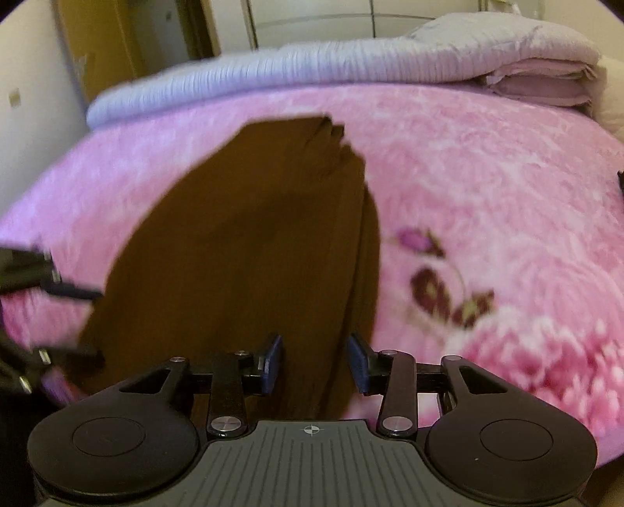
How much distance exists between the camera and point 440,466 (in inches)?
1.63

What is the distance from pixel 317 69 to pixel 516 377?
77.2cm

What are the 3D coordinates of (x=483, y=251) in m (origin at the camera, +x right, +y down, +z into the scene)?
(0.153, -0.016, 0.230)

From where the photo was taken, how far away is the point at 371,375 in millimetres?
91

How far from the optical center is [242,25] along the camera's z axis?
135.9 cm

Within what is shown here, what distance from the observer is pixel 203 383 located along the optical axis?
0.271 feet

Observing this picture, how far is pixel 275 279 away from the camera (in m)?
0.195

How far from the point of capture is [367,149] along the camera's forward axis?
0.391 meters

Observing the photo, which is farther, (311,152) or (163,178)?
(163,178)

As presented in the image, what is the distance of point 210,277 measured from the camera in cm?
20.4

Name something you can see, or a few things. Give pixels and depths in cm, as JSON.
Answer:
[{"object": "sweater", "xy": [254, 254], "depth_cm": 21.5}]

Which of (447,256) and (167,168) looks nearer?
(447,256)

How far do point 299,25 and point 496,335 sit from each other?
2031mm

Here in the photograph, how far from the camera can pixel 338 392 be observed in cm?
14.1

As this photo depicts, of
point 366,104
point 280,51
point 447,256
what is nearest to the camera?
point 447,256

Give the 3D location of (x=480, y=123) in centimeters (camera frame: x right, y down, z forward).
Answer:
(31.8, -27.9, 43.6)

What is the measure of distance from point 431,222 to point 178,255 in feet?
0.765

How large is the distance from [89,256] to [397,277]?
37.8cm
